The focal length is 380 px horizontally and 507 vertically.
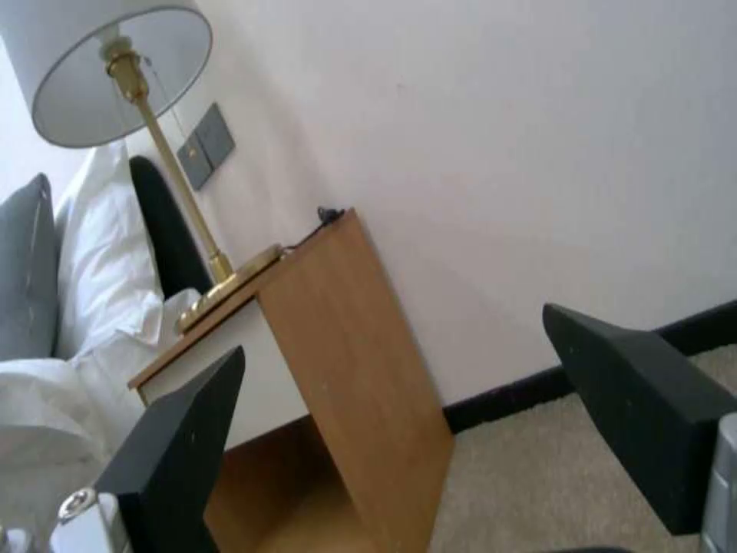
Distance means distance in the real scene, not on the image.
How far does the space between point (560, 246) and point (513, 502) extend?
1.058ft

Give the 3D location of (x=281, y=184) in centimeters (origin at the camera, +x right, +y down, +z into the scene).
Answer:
(-19.5, -14.9, 85.2)

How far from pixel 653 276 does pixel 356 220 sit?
0.51m

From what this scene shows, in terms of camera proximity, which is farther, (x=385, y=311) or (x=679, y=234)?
(x=385, y=311)

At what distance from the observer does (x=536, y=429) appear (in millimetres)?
682

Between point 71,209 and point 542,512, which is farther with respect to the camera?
point 71,209

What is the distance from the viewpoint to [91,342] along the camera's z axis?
2.571 ft

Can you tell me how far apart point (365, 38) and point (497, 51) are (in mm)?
236

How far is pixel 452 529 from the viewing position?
621mm

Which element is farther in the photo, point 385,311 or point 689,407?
point 385,311

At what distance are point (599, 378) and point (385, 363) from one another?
23.55 inches

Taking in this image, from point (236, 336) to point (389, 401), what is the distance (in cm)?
28.2

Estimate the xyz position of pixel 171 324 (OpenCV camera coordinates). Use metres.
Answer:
(-0.458, 0.090, 0.878)

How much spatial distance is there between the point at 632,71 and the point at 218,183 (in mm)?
844

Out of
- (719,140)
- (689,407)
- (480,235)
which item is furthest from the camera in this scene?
(480,235)

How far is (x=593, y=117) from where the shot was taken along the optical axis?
569 mm

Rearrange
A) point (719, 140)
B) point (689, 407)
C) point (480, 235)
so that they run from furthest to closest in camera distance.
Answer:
point (480, 235), point (719, 140), point (689, 407)

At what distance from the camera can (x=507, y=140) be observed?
0.63 meters

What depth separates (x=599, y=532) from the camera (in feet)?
1.56

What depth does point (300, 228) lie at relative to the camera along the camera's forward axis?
857mm

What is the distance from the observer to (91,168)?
884mm

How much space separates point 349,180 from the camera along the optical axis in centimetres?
77.6

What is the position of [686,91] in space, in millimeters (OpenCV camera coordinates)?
(440, -188, 517)
